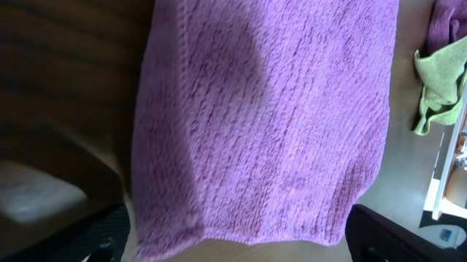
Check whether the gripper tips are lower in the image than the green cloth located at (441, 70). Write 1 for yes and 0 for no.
1.

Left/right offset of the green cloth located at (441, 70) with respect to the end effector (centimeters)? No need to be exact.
Probably 31 cm right.

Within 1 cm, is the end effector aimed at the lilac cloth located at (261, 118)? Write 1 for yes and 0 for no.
0

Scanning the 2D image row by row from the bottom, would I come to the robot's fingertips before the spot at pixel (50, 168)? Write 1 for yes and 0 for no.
1.

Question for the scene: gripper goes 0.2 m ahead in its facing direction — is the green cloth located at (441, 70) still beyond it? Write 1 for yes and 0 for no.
1

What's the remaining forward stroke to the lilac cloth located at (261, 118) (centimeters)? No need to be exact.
The lilac cloth located at (261, 118): 6 cm.

